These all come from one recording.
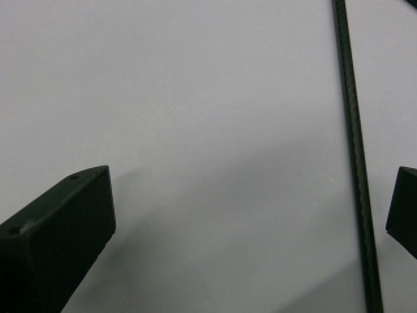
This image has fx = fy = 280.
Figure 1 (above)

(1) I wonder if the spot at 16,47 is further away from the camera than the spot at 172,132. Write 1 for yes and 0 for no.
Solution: 1
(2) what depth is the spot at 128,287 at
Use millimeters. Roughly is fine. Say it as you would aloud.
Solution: one hundred four millimetres
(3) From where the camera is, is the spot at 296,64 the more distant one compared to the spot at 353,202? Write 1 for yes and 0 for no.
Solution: 1
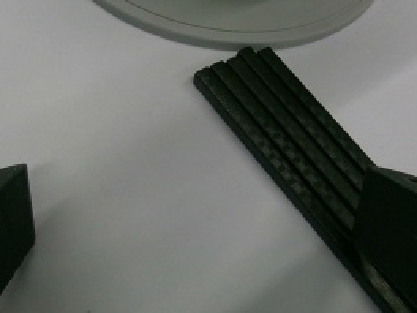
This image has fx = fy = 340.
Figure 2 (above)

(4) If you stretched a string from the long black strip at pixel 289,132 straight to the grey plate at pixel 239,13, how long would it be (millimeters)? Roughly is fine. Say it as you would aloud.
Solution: fifty-three millimetres
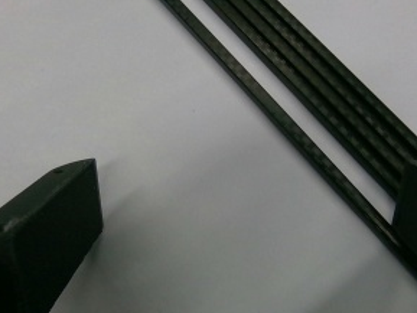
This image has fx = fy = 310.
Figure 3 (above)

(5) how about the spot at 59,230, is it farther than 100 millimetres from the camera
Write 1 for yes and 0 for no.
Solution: 0
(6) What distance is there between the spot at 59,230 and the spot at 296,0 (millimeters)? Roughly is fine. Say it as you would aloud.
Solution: one hundred thirty millimetres
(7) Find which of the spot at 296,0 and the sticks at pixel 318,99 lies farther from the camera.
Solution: the spot at 296,0
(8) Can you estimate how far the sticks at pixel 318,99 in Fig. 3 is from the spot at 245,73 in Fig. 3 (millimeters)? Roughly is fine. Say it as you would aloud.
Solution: twenty-nine millimetres
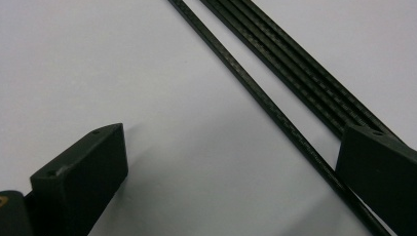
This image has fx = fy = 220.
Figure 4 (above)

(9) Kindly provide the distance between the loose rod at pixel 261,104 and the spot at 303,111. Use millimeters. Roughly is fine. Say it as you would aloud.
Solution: twenty-one millimetres
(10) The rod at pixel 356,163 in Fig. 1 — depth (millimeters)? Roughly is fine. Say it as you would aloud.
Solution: one hundred twelve millimetres
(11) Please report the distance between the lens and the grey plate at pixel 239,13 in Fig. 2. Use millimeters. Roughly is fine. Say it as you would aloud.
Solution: one hundred thirty-six millimetres
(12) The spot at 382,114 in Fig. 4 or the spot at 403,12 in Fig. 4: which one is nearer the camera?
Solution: the spot at 382,114 in Fig. 4
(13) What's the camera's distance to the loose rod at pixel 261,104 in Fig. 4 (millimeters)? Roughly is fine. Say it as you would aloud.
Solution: one hundred twelve millimetres
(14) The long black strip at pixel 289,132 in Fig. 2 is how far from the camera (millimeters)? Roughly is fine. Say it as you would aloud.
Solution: one hundred eighteen millimetres
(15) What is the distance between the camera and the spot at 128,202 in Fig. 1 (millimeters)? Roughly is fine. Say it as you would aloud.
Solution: one hundred sixteen millimetres
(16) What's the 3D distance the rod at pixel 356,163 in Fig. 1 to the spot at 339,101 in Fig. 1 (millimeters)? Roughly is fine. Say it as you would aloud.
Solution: thirty-one millimetres
